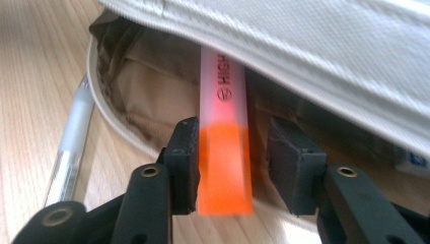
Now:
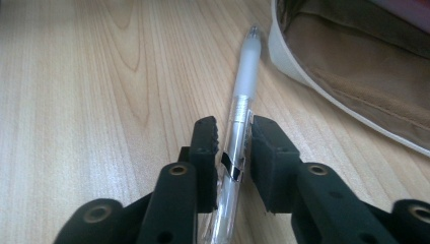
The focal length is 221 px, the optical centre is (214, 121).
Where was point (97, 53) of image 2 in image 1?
out of view
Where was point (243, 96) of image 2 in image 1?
[67, 151]
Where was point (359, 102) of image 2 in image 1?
hidden
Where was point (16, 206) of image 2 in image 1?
out of view
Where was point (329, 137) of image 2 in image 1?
hidden
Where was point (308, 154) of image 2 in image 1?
hidden
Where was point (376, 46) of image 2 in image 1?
[190, 88]
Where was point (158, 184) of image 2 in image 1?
on the gripper
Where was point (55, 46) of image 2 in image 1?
out of view
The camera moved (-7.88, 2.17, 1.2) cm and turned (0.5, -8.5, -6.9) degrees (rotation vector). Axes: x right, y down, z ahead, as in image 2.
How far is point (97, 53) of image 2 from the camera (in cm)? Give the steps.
Match in image 1: out of view, so can't triangulate
Estimated depth ≈ 15.3 cm
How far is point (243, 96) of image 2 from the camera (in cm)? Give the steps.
Match in image 1: (67, 151)
Lens distortion: small
Without the rotation = (67, 151) rotated by (-0.5, 8.5, 6.9) degrees = (108, 136)
Shift in x = 108 - 243 = -135 px
Pixels from centre = 108 - 214 = -106 px
Depth = (focal length × move right - pixels from centre × move ahead) / shift = (221 × (-7.88) - (-106) × 1.2) / (-135) = (-1741.48 - (-127.2)) / (-135) = -1614.28 / (-135) = 12.0 cm
